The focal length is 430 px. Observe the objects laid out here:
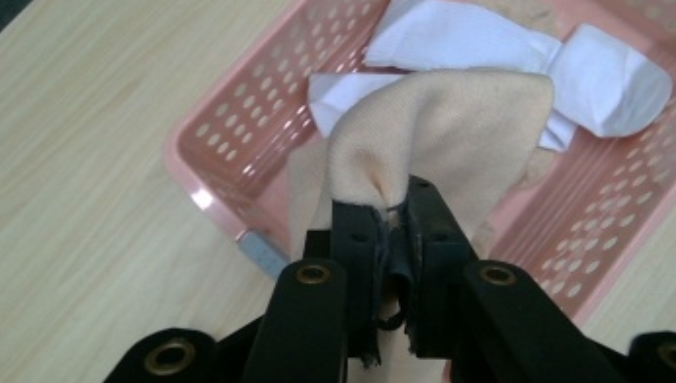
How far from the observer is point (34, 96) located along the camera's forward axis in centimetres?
31.9

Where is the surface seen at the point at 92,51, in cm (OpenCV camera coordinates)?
(-18.7, -10.7, 32.3)

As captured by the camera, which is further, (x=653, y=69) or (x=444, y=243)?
(x=653, y=69)

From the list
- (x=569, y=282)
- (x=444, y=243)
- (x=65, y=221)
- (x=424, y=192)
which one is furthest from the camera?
(x=65, y=221)

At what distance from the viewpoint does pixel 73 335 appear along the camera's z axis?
0.29 metres

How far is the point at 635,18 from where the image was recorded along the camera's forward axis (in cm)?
29.0

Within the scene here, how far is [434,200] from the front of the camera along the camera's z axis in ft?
0.32

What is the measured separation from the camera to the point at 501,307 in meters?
0.06

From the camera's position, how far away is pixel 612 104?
0.912ft

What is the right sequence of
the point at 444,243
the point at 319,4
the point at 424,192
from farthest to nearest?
the point at 319,4, the point at 424,192, the point at 444,243

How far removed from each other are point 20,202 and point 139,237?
0.309 feet

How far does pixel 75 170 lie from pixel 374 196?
29.0 cm

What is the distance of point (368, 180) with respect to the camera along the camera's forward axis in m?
0.10

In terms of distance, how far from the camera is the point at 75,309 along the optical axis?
290 mm

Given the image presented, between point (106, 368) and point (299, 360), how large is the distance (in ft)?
0.94

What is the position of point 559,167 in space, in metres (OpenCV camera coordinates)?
(0.150, -0.017, 0.283)

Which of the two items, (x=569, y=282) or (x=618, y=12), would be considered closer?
(x=569, y=282)

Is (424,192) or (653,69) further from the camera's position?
(653,69)

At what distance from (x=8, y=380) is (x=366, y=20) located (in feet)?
1.13

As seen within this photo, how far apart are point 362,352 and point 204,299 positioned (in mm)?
224

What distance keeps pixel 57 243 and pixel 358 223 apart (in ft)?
0.96

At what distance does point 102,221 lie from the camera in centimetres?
29.9

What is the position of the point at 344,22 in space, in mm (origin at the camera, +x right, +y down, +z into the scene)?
(5, -112, 279)
